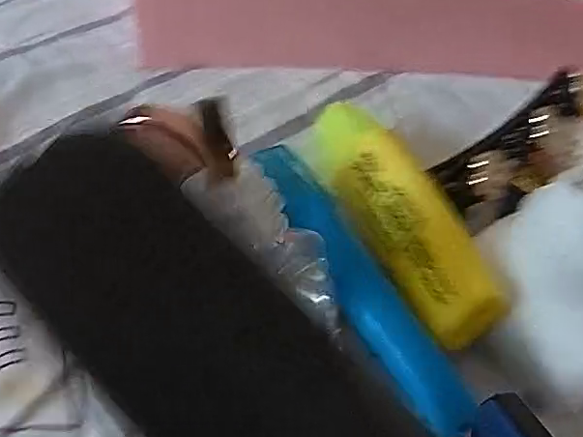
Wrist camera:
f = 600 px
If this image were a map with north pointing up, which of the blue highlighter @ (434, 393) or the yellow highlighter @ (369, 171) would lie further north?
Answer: The yellow highlighter
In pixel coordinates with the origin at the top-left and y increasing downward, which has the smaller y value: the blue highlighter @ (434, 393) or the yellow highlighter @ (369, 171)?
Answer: The yellow highlighter
